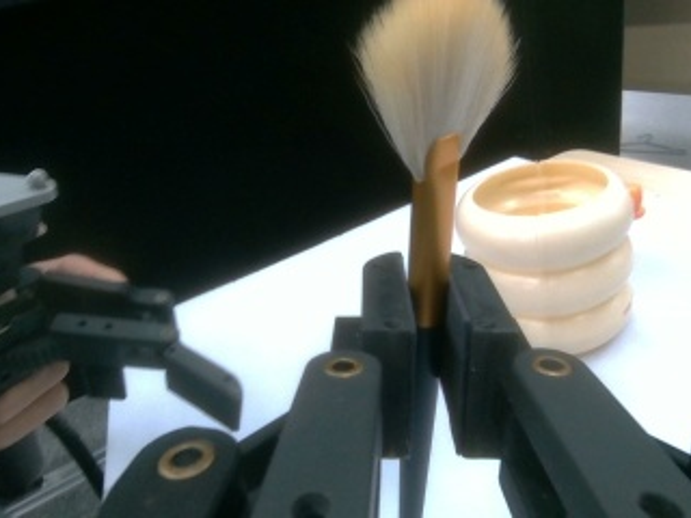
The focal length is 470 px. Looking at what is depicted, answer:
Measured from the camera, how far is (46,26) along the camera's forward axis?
699mm

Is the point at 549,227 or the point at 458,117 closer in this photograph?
the point at 458,117

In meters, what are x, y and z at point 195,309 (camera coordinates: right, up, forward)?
(-0.144, -0.049, 0.465)

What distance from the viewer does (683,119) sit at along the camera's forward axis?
1.936 m

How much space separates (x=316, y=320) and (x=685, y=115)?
7.351 ft

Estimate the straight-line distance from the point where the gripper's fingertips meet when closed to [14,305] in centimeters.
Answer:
16.9

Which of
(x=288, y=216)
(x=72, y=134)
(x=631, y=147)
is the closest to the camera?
(x=72, y=134)

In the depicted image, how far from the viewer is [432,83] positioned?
0.078 m

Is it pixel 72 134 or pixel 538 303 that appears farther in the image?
pixel 72 134

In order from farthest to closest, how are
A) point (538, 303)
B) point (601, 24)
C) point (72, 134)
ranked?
point (601, 24) → point (72, 134) → point (538, 303)

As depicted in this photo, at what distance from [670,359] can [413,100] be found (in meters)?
0.268

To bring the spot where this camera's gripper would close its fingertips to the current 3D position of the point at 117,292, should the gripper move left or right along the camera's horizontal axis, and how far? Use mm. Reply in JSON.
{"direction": "left", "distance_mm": 113}

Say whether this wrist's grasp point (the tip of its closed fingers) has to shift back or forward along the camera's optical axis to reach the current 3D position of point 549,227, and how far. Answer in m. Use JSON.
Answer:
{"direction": "forward", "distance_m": 0.130}

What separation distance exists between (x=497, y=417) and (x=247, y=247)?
0.851m

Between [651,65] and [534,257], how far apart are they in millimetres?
1814

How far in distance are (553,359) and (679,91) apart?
1.965 m

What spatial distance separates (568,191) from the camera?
301 millimetres

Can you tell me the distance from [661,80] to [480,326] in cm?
198.9

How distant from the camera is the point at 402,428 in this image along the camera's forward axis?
0.081 meters

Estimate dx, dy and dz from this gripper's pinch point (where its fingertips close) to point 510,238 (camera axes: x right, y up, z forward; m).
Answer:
(0.075, 0.018, 0.140)

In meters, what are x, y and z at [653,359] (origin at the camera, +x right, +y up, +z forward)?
(0.181, -0.059, 0.264)

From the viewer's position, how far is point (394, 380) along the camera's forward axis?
0.256 feet

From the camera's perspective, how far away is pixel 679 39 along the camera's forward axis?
4.870 ft

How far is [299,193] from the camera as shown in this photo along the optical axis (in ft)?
2.956

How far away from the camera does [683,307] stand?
29.1 centimetres

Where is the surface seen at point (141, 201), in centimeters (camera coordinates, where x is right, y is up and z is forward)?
(-34.4, 9.7, 81.6)

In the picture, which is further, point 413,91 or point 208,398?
point 208,398
